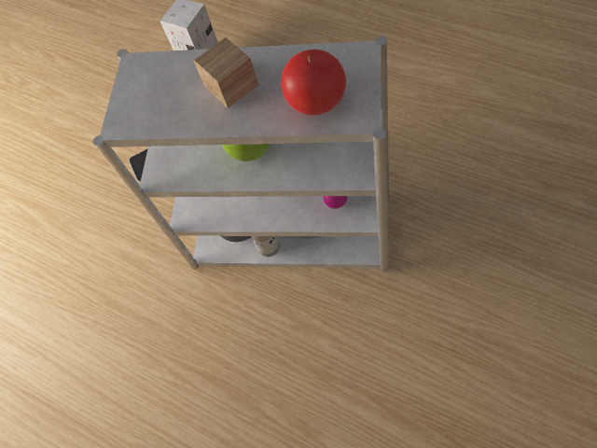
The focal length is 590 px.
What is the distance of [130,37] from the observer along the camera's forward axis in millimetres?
1530

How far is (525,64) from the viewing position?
51.54 inches

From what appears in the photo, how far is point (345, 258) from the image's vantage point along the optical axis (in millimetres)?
1142

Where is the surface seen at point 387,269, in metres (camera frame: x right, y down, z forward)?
(0.171, 0.087, 1.126)

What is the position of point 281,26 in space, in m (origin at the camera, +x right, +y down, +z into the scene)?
(-0.043, -0.495, 1.470)

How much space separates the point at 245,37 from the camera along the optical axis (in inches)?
57.90

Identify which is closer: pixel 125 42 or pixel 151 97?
pixel 151 97

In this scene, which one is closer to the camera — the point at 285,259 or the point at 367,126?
the point at 367,126

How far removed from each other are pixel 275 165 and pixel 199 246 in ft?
1.166

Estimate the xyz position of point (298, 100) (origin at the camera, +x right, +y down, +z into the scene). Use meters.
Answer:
(0.001, -0.153, 0.726)

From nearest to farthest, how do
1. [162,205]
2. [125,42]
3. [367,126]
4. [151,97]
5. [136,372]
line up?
[367,126], [151,97], [136,372], [162,205], [125,42]

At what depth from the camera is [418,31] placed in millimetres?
1399

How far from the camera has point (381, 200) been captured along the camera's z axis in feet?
2.894

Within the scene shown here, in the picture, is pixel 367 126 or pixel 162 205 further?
pixel 162 205

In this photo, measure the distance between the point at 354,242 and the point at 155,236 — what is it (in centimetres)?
42.6

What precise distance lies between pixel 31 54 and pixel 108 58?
0.227m

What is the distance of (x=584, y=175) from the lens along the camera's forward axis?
3.830ft

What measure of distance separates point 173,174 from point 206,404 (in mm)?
430

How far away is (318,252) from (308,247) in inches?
0.92

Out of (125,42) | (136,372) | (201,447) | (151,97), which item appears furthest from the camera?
(125,42)

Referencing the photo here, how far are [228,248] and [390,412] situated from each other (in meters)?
0.444

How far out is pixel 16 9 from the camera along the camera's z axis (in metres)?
1.647

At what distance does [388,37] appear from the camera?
1.403 m
